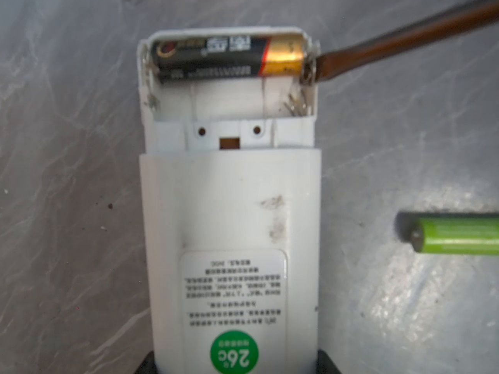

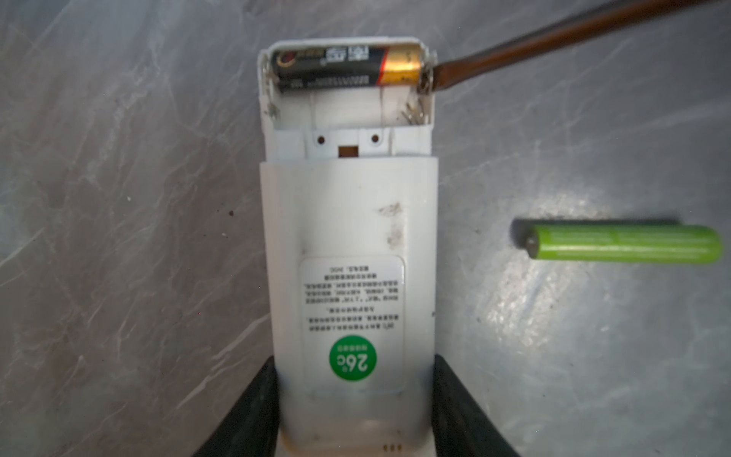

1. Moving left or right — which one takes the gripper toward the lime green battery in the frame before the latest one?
Right
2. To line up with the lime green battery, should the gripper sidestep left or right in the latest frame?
Right
